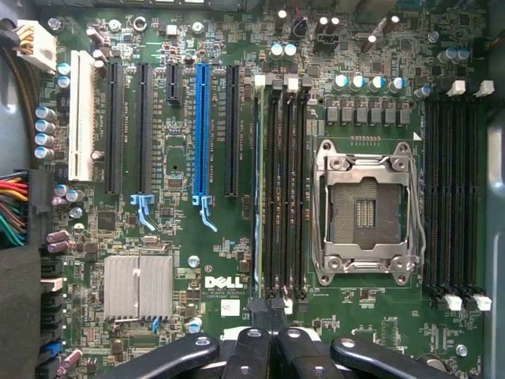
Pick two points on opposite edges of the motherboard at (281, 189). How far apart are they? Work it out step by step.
True size ≈ 30.6 cm
Opposite edges: (54, 189), (482, 189)
Apparent size = 482 − 54 = 428 px
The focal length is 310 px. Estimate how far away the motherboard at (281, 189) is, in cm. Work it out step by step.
Depth = focal length × true size ÷ apparent size = 310 × 30.6 ÷ 428 = 22.2 cm
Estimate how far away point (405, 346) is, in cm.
22.7
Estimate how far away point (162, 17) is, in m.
0.221
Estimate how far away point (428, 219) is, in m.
0.224
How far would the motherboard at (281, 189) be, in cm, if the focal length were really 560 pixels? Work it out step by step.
Depth = focal length × true size ÷ apparent size = 560 × 30.6 ÷ 428 = 40.0 cm
